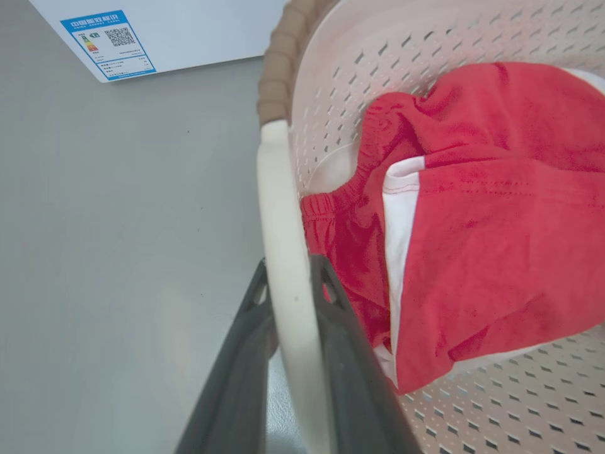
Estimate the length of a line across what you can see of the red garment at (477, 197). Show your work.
Real size ≈ 15.8 cm
Opposite edges: (442, 76), (521, 348)
Size in the image = √((521 − 442)² + (348 − 76)²) = 283 px
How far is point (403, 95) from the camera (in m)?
0.17
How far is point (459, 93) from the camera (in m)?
0.17
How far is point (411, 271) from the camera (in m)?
0.16
